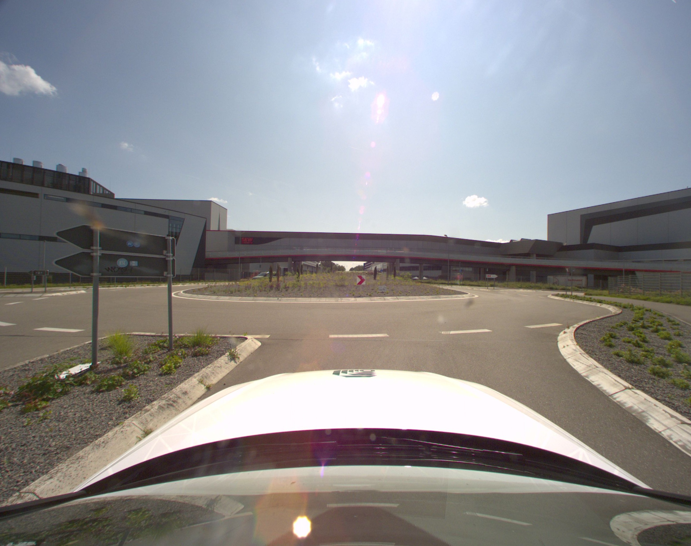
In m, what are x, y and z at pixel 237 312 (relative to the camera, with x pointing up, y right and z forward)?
(-1.51, -4.17, 9.58)

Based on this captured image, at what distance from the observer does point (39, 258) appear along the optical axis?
3761cm

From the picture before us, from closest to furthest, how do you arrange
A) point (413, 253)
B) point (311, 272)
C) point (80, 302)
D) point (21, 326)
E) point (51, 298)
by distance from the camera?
1. point (21, 326)
2. point (80, 302)
3. point (51, 298)
4. point (311, 272)
5. point (413, 253)

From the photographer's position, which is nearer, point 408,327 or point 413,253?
point 408,327

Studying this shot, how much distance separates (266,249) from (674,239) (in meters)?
113

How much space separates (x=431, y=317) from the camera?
8904 mm

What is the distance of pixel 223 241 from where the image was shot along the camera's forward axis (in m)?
69.3

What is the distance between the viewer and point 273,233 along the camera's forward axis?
69.7 metres

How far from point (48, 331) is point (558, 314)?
16.4 m

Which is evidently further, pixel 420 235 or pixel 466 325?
pixel 420 235

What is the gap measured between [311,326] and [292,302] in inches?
216

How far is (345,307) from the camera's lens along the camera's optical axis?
10872 mm

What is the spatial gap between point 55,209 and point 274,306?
50.3m

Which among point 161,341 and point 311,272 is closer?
point 161,341

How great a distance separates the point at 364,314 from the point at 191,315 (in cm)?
609

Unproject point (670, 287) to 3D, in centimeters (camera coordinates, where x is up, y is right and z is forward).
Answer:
(-109, 2224, 1794)

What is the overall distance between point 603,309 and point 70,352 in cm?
1998

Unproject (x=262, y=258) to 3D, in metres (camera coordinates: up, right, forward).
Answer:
(3.08, -20.67, 60.57)

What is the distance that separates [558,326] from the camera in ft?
25.0

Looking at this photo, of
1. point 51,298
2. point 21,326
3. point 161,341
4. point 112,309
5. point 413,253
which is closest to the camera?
point 161,341

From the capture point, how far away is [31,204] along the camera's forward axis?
122 ft

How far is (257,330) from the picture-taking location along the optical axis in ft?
22.3

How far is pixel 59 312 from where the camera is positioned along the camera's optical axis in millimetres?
10122
